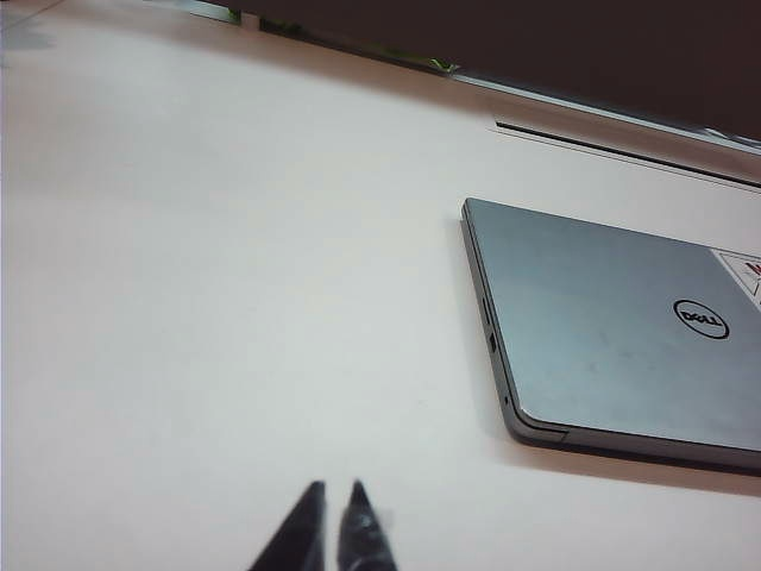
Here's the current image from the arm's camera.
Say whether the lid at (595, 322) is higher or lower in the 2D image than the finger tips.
Higher.

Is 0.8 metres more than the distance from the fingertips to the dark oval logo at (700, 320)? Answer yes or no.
Yes.

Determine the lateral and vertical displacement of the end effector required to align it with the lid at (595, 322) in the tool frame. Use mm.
140 millimetres right; 112 millimetres down.

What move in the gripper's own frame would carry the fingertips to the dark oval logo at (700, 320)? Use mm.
226 millimetres right; 128 millimetres down; 262 millimetres forward.

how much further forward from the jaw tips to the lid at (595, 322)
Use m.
0.233 metres.

